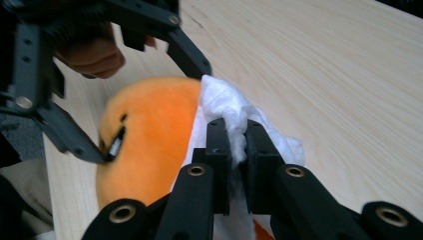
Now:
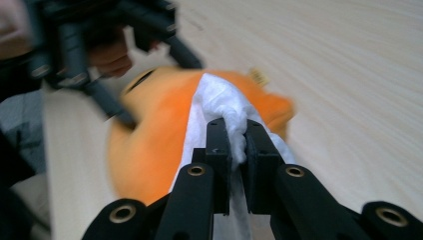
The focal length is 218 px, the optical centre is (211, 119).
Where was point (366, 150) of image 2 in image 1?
[349, 155]
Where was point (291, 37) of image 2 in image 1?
[288, 44]
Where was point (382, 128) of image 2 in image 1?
[364, 136]
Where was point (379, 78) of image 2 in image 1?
[364, 90]
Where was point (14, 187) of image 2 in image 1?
[2, 172]
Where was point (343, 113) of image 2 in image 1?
[331, 120]
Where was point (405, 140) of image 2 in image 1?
[382, 148]
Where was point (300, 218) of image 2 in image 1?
on the gripper
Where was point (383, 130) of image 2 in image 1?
[364, 138]
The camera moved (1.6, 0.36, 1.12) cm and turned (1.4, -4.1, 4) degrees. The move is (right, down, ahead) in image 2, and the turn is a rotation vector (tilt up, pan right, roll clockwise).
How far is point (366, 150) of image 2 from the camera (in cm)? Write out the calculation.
Match in image 1: (349, 155)
Lens distortion: small
Without the rotation = (349, 155) rotated by (-1.4, 4.1, -4) degrees = (375, 152)
Disparity in x = 375 - 366 = 9 px, too small to triangulate
Estimated depth ≈ 19.2 cm
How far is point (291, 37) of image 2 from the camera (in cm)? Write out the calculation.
Match in image 1: (288, 44)
Lens distortion: small
Without the rotation = (288, 44) rotated by (-1.4, 4.1, -4) degrees = (300, 42)
Disparity in x = 300 - 291 = 9 px, too small to triangulate
Estimated depth ≈ 31.9 cm
